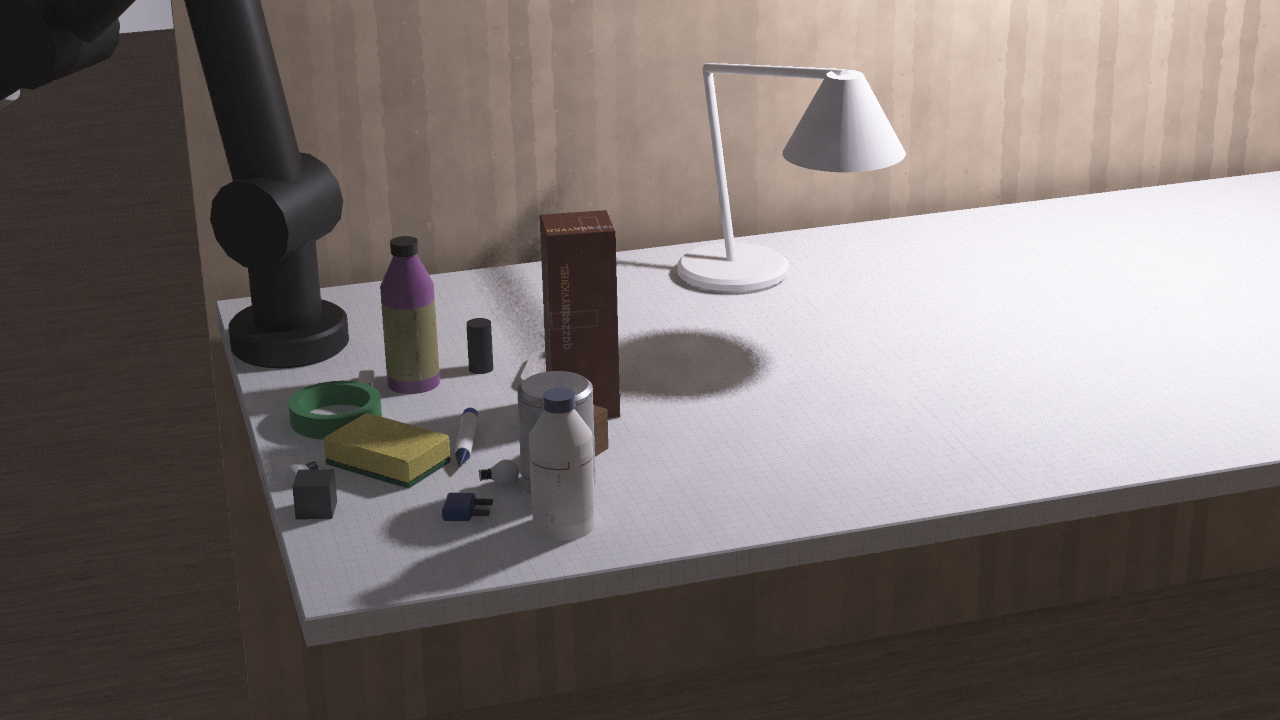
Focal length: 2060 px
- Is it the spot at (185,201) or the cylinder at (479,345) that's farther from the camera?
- the spot at (185,201)
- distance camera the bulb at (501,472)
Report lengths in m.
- 2.1 meters
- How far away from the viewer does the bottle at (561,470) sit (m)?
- 1.9 meters
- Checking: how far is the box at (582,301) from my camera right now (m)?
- 2.1 meters
